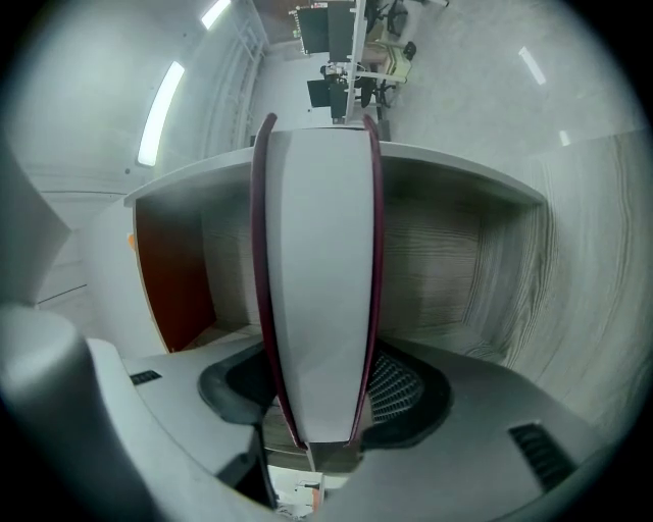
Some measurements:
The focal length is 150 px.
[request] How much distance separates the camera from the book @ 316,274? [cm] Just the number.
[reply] 5.9
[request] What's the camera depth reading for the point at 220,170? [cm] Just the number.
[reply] 11.8
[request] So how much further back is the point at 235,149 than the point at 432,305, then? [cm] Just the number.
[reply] 216.8
